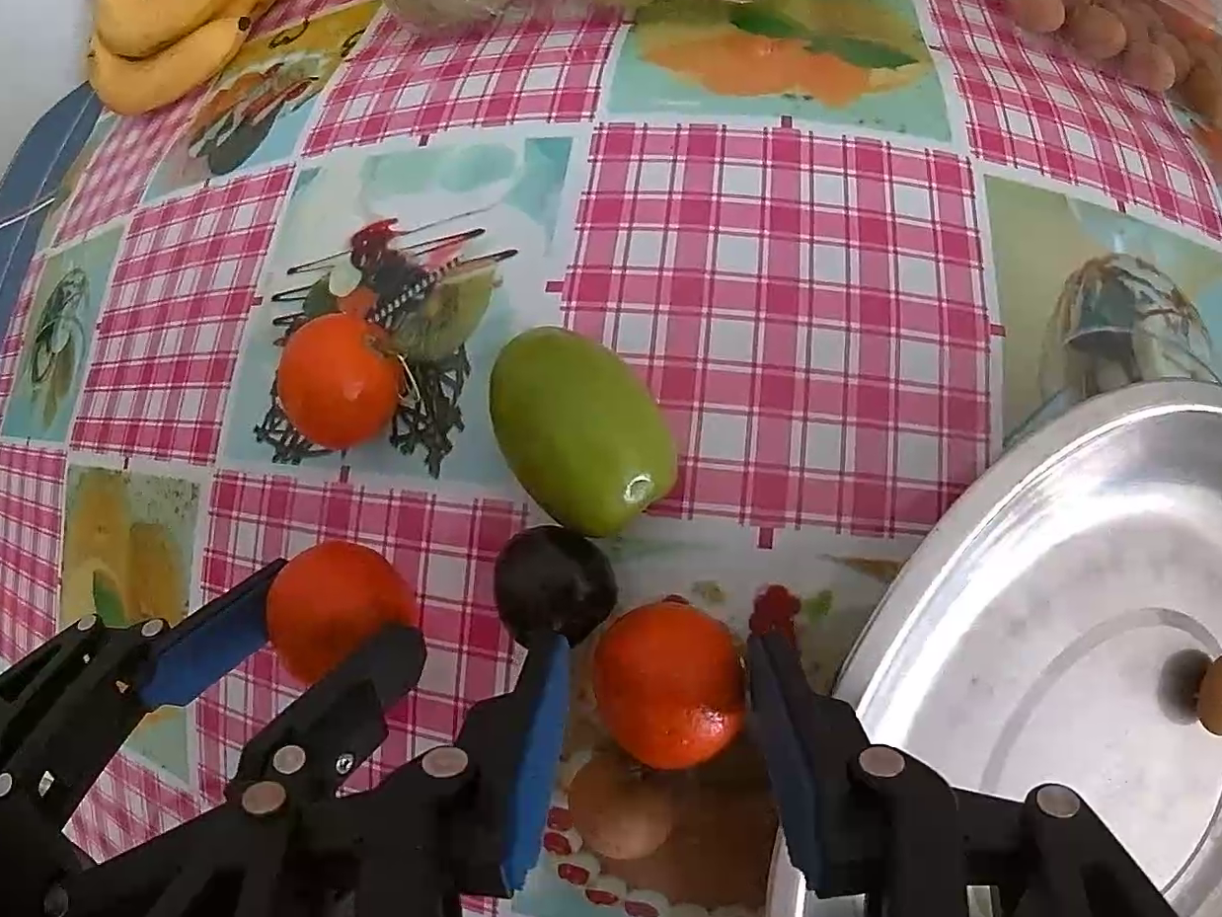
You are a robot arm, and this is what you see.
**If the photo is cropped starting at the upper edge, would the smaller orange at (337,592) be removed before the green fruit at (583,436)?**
no

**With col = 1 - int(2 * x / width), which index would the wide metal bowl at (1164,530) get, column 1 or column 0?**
column 0

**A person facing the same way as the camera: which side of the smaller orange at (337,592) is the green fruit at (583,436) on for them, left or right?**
right

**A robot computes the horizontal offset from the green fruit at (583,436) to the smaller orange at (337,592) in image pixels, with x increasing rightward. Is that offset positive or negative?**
negative

